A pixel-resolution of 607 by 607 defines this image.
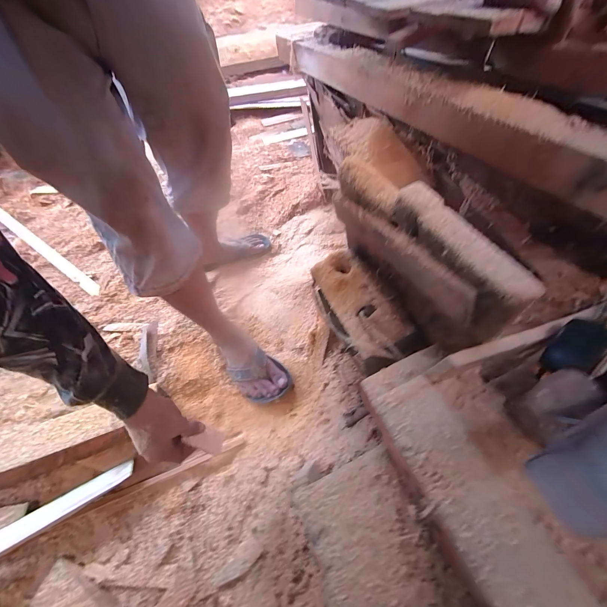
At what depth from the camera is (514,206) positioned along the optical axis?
0.420m

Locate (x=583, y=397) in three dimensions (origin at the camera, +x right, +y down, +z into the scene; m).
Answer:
(0.244, 0.082, 0.230)

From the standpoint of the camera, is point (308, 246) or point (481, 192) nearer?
point (481, 192)

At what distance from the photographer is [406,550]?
24.1 centimetres

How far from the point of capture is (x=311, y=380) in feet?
1.935

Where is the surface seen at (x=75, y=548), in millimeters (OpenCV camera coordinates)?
(-396, 425, 456)

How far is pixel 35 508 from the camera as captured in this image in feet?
1.636

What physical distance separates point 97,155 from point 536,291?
0.457 metres

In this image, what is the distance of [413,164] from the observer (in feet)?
1.633

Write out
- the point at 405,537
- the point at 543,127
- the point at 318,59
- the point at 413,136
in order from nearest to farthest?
1. the point at 405,537
2. the point at 543,127
3. the point at 413,136
4. the point at 318,59

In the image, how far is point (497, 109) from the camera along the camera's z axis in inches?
14.06

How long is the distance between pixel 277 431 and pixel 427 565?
346 mm

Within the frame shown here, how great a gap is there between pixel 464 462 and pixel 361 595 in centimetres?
15.3

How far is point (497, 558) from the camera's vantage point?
0.177 meters

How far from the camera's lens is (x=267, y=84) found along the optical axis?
155.3 cm

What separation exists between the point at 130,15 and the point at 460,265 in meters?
0.475

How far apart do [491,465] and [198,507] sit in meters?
0.508

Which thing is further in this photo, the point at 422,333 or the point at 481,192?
the point at 481,192

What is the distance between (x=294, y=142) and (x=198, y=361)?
4.106 feet

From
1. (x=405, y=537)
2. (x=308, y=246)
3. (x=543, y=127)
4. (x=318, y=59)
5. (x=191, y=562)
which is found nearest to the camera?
(x=405, y=537)

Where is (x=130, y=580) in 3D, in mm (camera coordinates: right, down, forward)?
(-278, 446, 423)

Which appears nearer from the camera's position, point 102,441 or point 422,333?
point 422,333

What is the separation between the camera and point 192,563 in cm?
44.2
